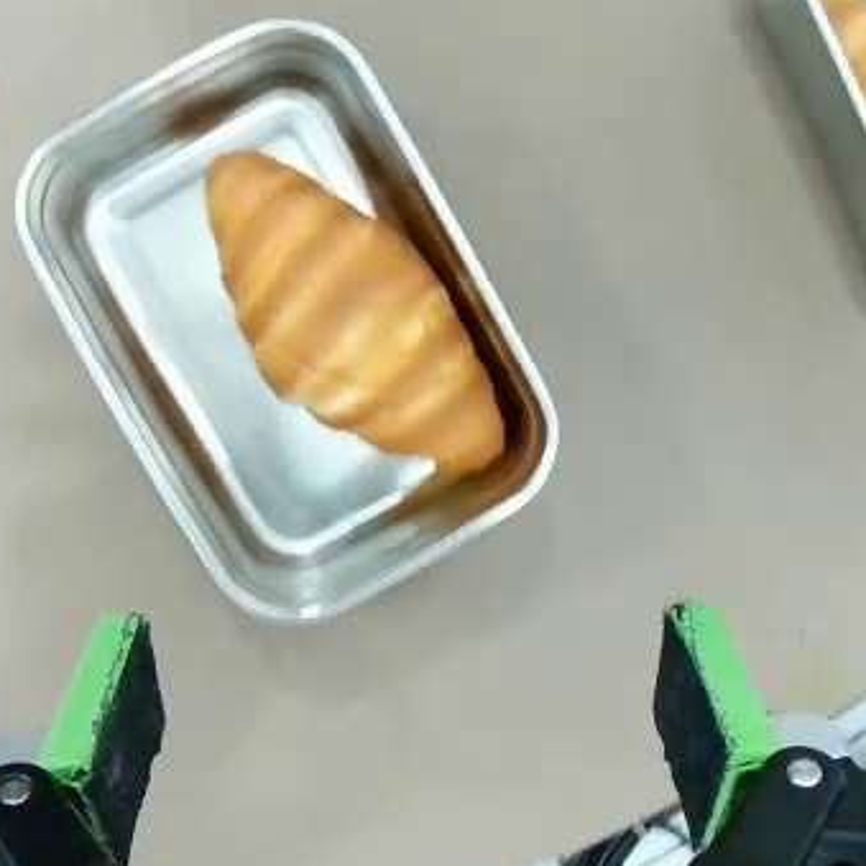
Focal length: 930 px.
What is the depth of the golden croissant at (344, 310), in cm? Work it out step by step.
Real span ~ 11.6 cm
Opposite edges: (270, 158), (413, 452)
Apparent span = sqrt((413 - 270)**2 + (452 - 158)**2) = 327 px
Depth = focal length * real span / apparent span = 930 * 11.6 / 327 = 33.0 cm
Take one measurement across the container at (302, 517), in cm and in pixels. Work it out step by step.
Real span ~ 18.8 cm
Opposite edges: (150, 77), (422, 566)
Apparent span = sqrt((422 - 150)**2 + (566 - 77)**2) = 560 px
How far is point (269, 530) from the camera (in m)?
0.356
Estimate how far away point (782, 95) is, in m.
0.362
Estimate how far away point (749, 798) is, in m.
0.086
